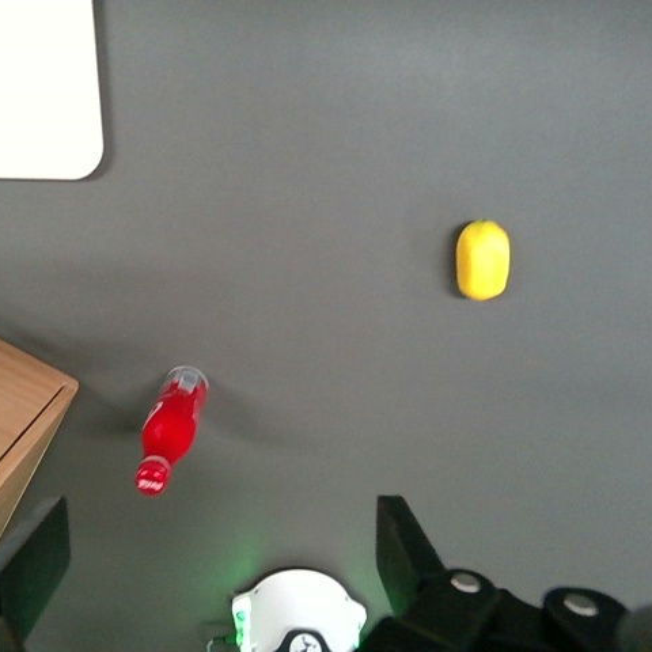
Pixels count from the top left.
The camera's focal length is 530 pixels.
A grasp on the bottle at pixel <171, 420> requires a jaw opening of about fifty millimetres.
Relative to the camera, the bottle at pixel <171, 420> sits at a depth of five hundred fifteen millimetres.
